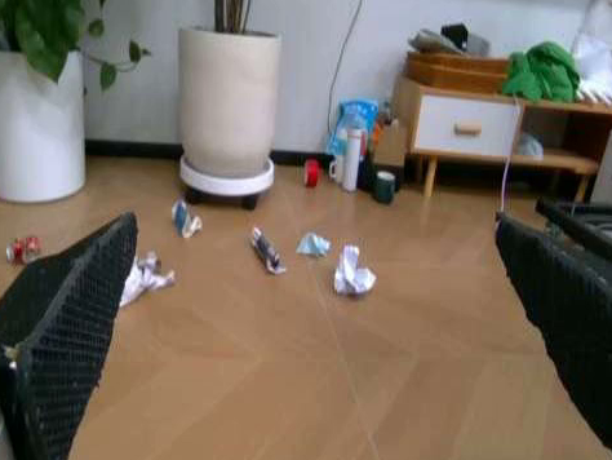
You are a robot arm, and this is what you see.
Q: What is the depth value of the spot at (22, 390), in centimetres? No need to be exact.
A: 6 cm
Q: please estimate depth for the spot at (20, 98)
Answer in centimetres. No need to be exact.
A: 135 cm
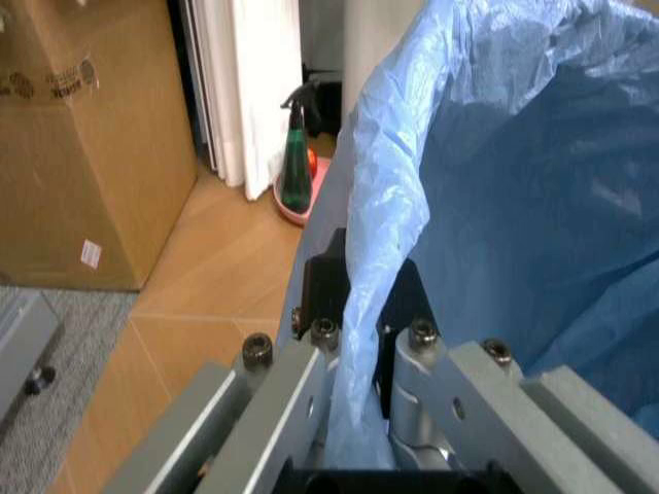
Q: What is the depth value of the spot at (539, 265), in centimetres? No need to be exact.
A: 21 cm
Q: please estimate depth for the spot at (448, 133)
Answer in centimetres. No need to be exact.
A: 15 cm
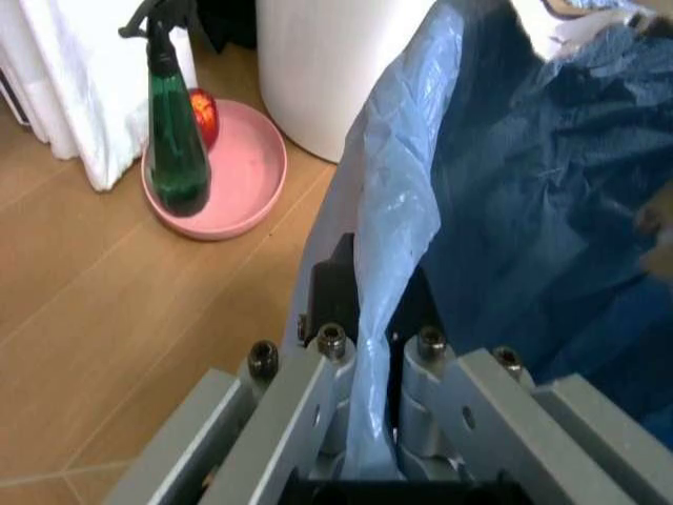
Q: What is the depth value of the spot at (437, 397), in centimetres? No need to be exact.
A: 8 cm
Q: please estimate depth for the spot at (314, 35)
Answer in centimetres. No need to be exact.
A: 46 cm
